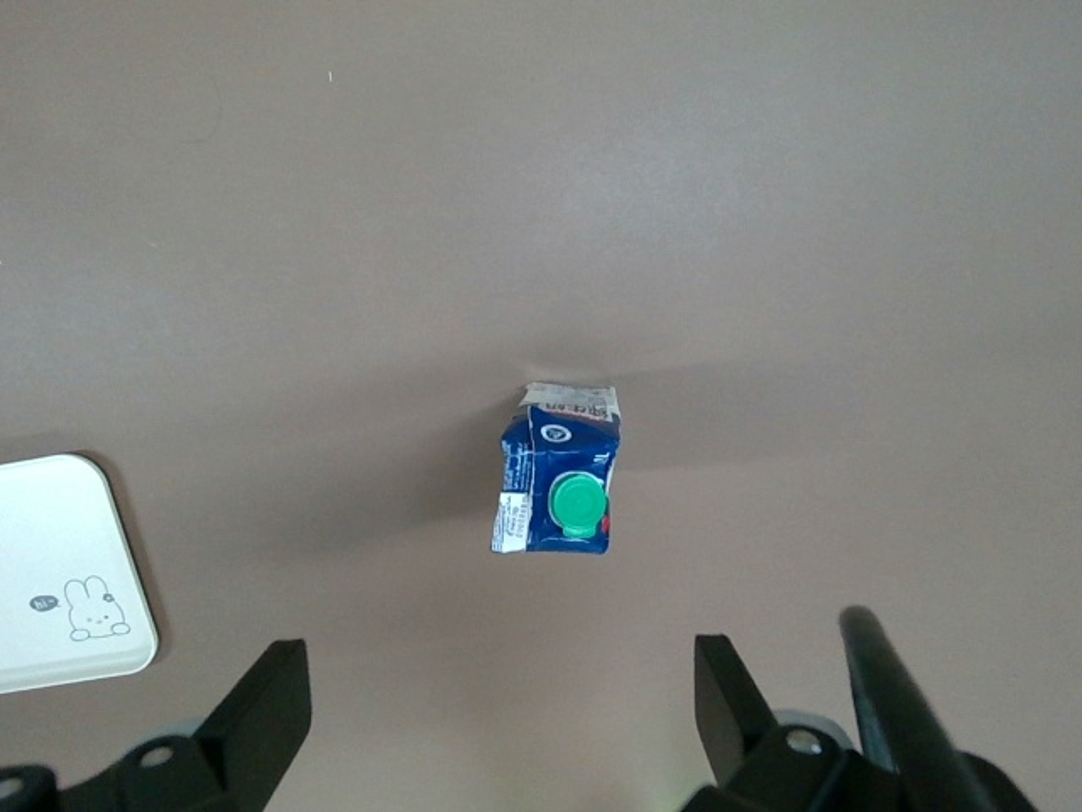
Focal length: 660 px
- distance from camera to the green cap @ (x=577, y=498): 36.6 centimeters
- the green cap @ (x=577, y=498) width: 3.1 centimeters
